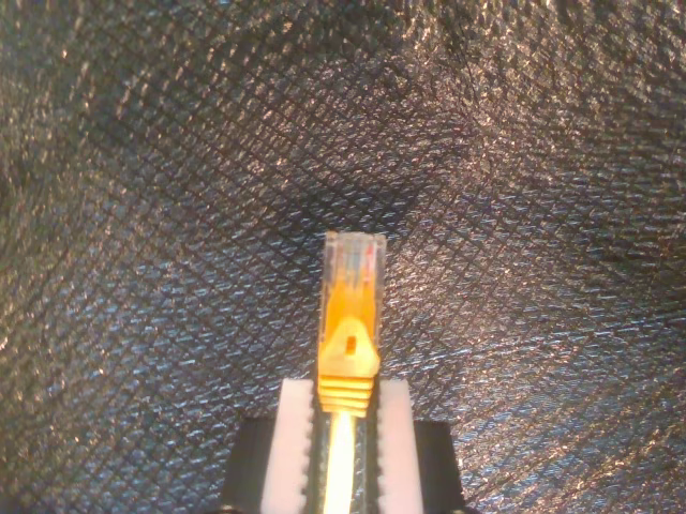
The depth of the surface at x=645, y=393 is 332 mm.
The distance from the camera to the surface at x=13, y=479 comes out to 359 mm.
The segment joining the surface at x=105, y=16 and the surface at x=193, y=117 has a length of 74 mm.
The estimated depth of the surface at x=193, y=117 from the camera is 360 mm.
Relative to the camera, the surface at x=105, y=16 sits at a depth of 363 mm.
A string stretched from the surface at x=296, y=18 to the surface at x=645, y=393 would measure 268 mm.
